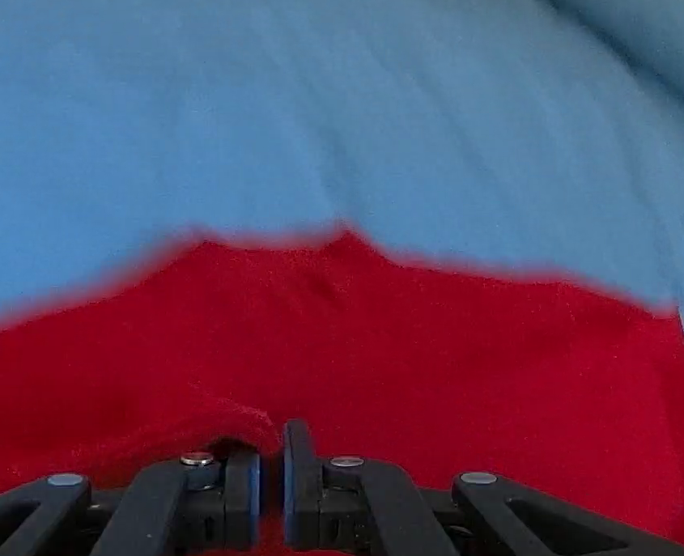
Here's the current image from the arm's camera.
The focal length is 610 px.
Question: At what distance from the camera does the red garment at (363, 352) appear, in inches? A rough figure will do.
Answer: The camera is 11 in from the red garment at (363, 352).

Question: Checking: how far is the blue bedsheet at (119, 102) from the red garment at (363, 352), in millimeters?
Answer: Just about 269 mm.

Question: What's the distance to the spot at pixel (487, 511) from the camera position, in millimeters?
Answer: About 86 mm from the camera.

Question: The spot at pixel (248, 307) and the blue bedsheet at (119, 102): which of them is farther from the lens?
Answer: I'd go with the blue bedsheet at (119, 102).

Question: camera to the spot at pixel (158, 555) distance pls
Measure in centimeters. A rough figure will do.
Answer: It's 7 cm away.

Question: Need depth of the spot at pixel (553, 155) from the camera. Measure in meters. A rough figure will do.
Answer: Its depth is about 0.46 m.

